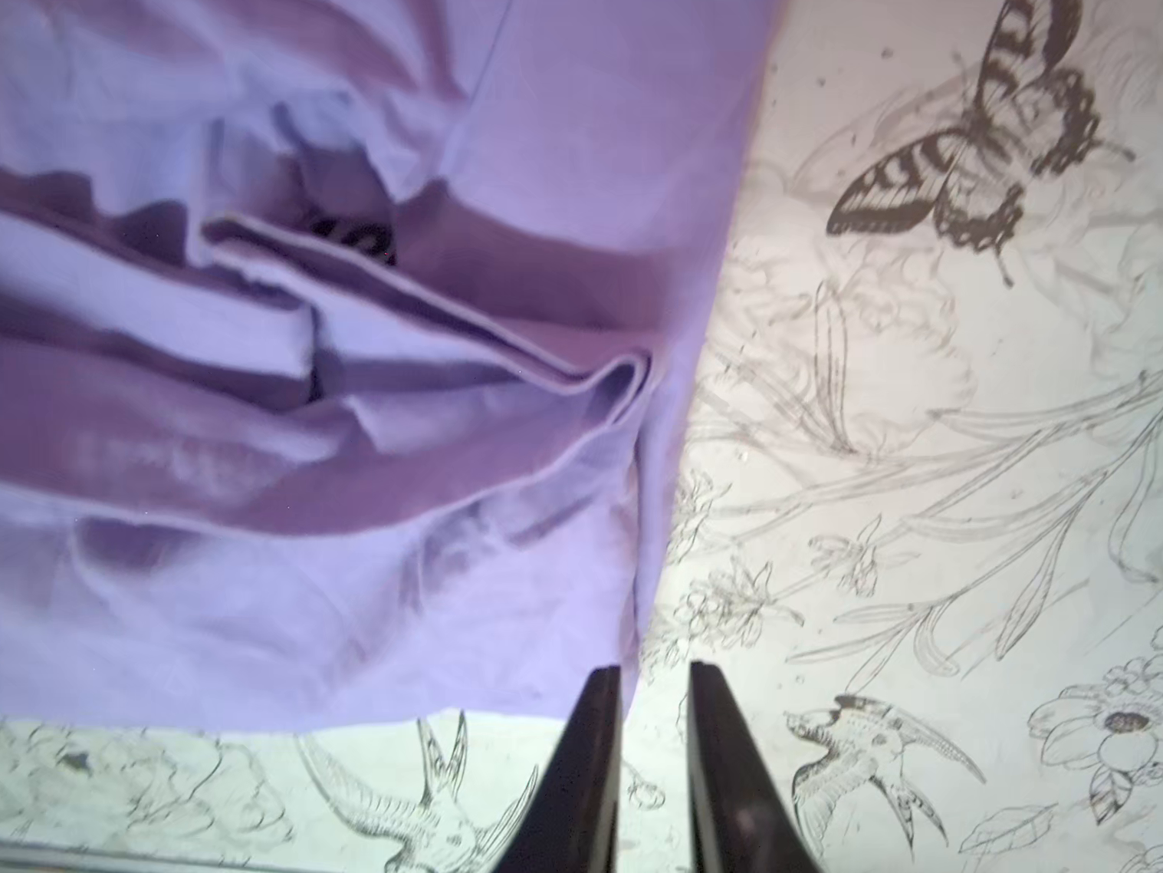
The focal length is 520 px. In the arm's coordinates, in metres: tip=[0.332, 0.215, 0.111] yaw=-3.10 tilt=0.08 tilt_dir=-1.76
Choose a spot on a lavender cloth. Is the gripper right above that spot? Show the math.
Lavender cloth: at (300, 478)
Where the gripper would land: (653, 437)
Error right in the image: about -0.096 m
Error up in the image: about 0.012 m (as if seen from straight overhead; perspective puts the point's pixel below the landing spot)
Image right, in the arm's axes = (cos(yaw), sin(yaw)) = (cos(-3.10), sin(-3.10)) = (-0.999, -0.042)
Image up, in the arm's axes = (-sin(yaw), cos(yaw)) = (0.042, -0.999)
Move = error right * image right + error up * image up = -0.096 * (-0.999, -0.042) + 0.012 * (0.042, -0.999) = (0.096, -0.008) m
Goal = tip + move = (0.332, 0.215) + (0.096, -0.008) = (0.428, 0.207) m
Length of the move = sqrt(0.096^2 + (-0.008)^2) = 0.096 m
Lined up (within 0.02 m)? 0.096 >= 0.02, so no
